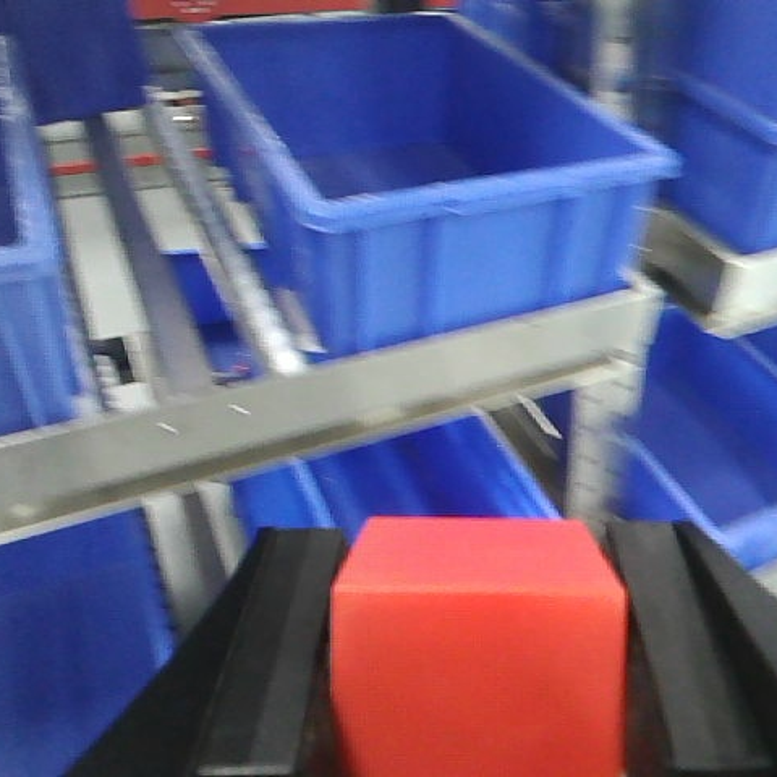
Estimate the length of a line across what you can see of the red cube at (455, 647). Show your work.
True size ≈ 3.4 cm
Opposite edges: (331, 647), (625, 647)
Size in the image = 625 - 331 = 294 px
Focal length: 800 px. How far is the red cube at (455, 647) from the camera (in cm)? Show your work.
Distance from the camera = focal length · true size / size in the image = 800 · 3.4 / 294 = 9.3 cm
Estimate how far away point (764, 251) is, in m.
0.947
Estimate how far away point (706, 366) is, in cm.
155.3
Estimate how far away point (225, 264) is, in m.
0.782
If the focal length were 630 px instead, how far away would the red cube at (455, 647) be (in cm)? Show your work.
Distance from the camera = focal length · true size / size in the image = 630 · 3.4 / 294 = 7.3 cm
